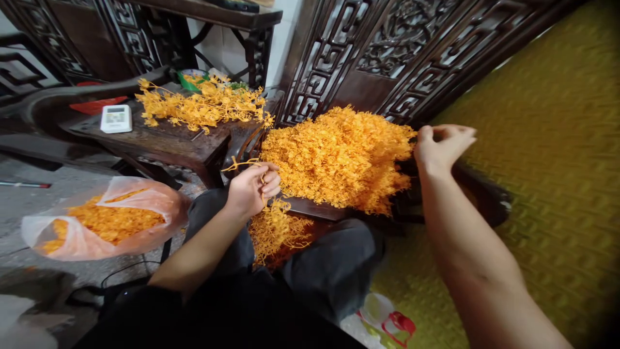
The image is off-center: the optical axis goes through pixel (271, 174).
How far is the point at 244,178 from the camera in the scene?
0.236 m

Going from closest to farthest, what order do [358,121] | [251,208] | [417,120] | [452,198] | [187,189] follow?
[251,208], [452,198], [358,121], [417,120], [187,189]

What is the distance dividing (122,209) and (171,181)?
299 mm

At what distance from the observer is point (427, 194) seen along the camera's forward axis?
30.6cm

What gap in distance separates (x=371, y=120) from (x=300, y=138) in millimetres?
213

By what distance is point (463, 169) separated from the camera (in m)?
0.410

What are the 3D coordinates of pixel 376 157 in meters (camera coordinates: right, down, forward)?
(0.310, -0.067, 0.446)

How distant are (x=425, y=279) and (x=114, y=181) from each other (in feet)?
3.581

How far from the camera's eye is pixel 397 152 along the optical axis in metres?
0.489

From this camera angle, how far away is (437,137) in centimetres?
31.9

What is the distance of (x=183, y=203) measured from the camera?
0.618m

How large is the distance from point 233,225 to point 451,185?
0.409 meters

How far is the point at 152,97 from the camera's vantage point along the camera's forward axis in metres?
0.386

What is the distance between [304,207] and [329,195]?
103mm

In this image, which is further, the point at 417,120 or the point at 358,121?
the point at 417,120

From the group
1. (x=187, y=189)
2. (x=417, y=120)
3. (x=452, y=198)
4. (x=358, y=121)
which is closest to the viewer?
(x=452, y=198)

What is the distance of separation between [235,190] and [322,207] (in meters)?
0.385

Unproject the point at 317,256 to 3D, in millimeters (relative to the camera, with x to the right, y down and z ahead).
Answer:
(126, 296, 415)

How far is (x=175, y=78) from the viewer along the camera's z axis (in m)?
0.520

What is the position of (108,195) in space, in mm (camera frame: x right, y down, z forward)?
(-539, 91, 502)

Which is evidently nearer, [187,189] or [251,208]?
[251,208]

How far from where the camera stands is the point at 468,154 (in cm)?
45.5
